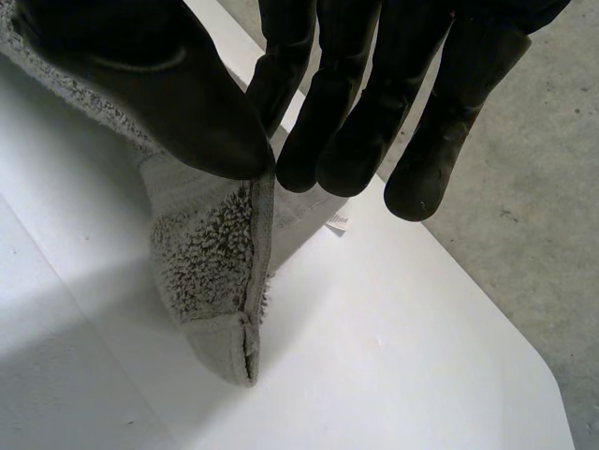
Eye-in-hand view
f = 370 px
Prompt: From this vantage point, how far off is the spot at pixel 589,164?
A) 0.504 meters
B) 0.848 meters
C) 0.300 meters
Response: A) 0.504 meters

Prompt: Depth estimate for the spot at pixel 444,267, please.
A) 0.558 meters
B) 1.126 meters
Response: A) 0.558 meters

Prompt: Report the depth value at the spot at pixel 476,288.
A) 1.073 meters
B) 0.582 meters
C) 0.315 meters
Response: B) 0.582 meters

Prompt: Estimate the camera's range to the spot at pixel 443,256.
A) 1.093 meters
B) 0.169 meters
C) 0.587 meters
D) 0.315 meters
Response: C) 0.587 meters

